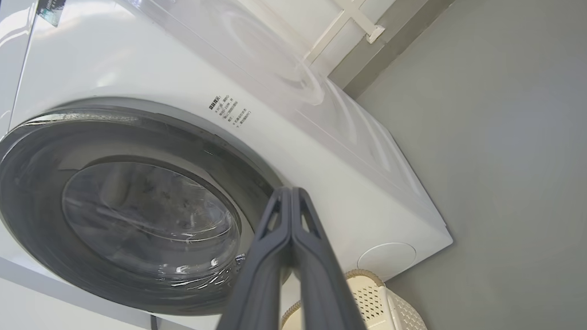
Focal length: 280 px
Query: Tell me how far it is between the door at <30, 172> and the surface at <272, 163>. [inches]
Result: 12.7 inches
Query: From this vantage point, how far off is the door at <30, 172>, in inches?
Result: 13.7 inches
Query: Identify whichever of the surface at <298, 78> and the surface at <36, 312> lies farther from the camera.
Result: The surface at <36, 312>
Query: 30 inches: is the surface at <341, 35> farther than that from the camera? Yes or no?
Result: Yes
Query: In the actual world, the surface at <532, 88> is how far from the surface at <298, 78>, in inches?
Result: 18.6 inches
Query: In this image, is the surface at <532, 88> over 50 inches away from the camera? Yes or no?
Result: No
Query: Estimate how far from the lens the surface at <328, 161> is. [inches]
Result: 15.0 inches
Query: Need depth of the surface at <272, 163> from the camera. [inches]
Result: 15.0 inches
